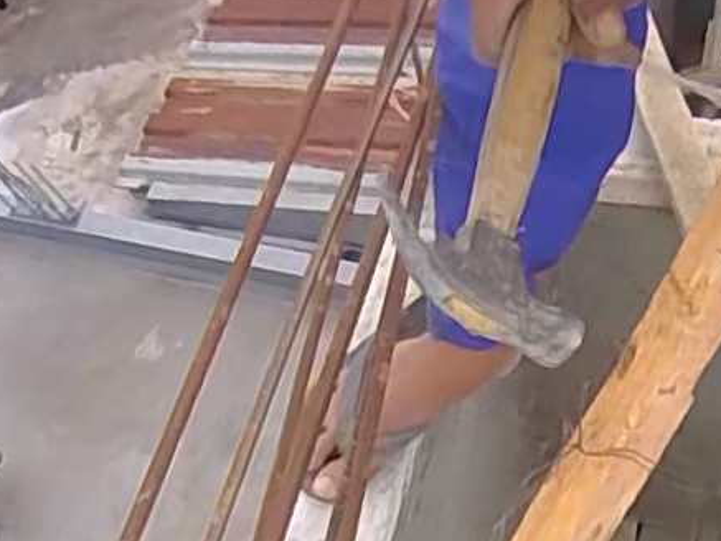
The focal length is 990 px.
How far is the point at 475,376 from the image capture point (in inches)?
36.70

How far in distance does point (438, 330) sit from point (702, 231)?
45.0 cm

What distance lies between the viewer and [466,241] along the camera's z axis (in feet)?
1.310

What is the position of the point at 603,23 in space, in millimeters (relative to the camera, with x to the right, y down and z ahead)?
(117, -120, 464)

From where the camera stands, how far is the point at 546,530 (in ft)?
1.700

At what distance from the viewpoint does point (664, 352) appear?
47.4 cm

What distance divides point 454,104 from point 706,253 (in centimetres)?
29.5

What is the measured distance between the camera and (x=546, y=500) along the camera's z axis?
523 mm

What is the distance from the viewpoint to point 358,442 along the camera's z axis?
702 mm

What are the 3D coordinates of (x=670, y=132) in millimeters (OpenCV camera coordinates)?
(335, -148, 1031)

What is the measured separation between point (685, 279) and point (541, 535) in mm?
157

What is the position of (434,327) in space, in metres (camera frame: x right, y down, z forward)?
(0.068, 0.051, 0.896)

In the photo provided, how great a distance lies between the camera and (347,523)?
27.37 inches

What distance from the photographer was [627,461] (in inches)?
19.40

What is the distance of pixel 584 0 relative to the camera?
18.30 inches

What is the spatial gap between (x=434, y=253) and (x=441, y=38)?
1.121 feet

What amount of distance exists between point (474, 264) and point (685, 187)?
685 millimetres
